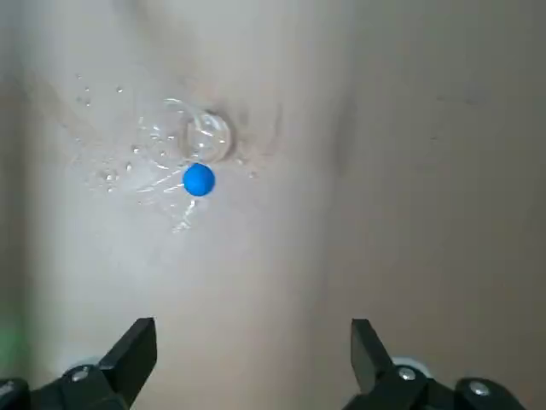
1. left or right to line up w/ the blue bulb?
left
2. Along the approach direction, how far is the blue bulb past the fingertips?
7.5 inches
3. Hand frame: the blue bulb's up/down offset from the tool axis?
up by 2.4 inches
